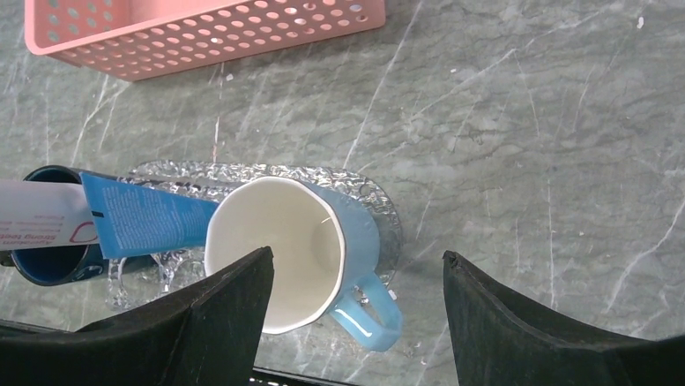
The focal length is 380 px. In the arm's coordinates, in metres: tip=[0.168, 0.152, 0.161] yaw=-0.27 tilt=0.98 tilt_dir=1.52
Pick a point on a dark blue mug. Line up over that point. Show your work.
Dark blue mug: pixel (48, 258)
Spot straight below the gripper: (424, 249)
Error right in the picture ≈ -0.290 m
Error up in the picture ≈ -0.008 m
Picture right, in the arm's axes = (cos(yaw), sin(yaw)) = (cos(-0.27), sin(-0.27)) = (0.964, -0.267)
Picture up, in the arm's axes = (-sin(yaw), cos(yaw)) = (0.267, 0.964)
Move = error right × picture right + error up × picture up = -0.290 × (0.964, -0.267) + (-0.008) × (0.267, 0.964) = (-0.282, 0.070) m
New position = tip + move = (0.168, 0.152) + (-0.282, 0.070) = (-0.114, 0.222) m
Distance to move = √((-0.282)² + 0.070²) = 0.291 m
Lined up already (within 0.02 m)? 0.291 ≥ 0.02, so no
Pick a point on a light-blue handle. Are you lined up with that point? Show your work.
Light-blue handle: pixel (375, 335)
Spot straight below the gripper: (424, 249)
Error right in the picture ≈ -0.007 m
Error up in the picture ≈ -0.041 m
Picture right, in the arm's axes = (cos(yaw), sin(yaw)) = (cos(-0.27), sin(-0.27)) = (0.964, -0.267)
Picture up, in the arm's axes = (-sin(yaw), cos(yaw)) = (0.267, 0.964)
Move = error right × picture right + error up × picture up = -0.007 × (0.964, -0.267) + (-0.041) × (0.267, 0.964) = (-0.018, -0.038) m
New position = tip + move = (0.168, 0.152) + (-0.018, -0.038) = (0.150, 0.114) m
Distance to move = √((-0.018)² + (-0.038)²) = 0.042 m
Lined up (within 0.02 m)? 0.042 ≥ 0.02, so no
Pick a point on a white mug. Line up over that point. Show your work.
White mug: pixel (284, 214)
Spot straight below the gripper: (424, 249)
Error right in the picture ≈ -0.081 m
Error up in the picture ≈ 0.024 m
Picture right, in the arm's axes = (cos(yaw), sin(yaw)) = (cos(-0.27), sin(-0.27)) = (0.964, -0.267)
Picture up, in the arm's axes = (-sin(yaw), cos(yaw)) = (0.267, 0.964)
Move = error right × picture right + error up × picture up = -0.081 × (0.964, -0.267) + 0.024 × (0.267, 0.964) = (-0.072, 0.045) m
New position = tip + move = (0.168, 0.152) + (-0.072, 0.045) = (0.096, 0.197) m
Distance to move = √((-0.072)² + 0.045²) = 0.085 m
Lined up already (within 0.02 m)? 0.085 ≥ 0.02, so no
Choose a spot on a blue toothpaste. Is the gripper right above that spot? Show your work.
Blue toothpaste: pixel (152, 221)
Spot straight below the gripper: (424, 249)
Error right in the picture ≈ -0.125 m
Error up in the picture ≈ 0.017 m
Picture right, in the arm's axes = (cos(yaw), sin(yaw)) = (cos(-0.27), sin(-0.27)) = (0.964, -0.267)
Picture up, in the arm's axes = (-sin(yaw), cos(yaw)) = (0.267, 0.964)
Move = error right × picture right + error up × picture up = -0.125 × (0.964, -0.267) + 0.017 × (0.267, 0.964) = (-0.116, 0.050) m
New position = tip + move = (0.168, 0.152) + (-0.116, 0.050) = (0.052, 0.202) m
Distance to move = √((-0.116)² + 0.050²) = 0.126 m
Lined up (within 0.02 m)? 0.126 ≥ 0.02, so no
